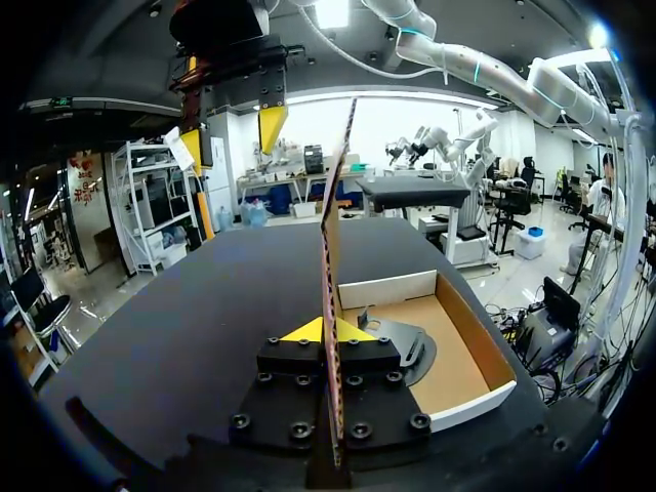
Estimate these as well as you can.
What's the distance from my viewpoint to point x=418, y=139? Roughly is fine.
About 185 cm.

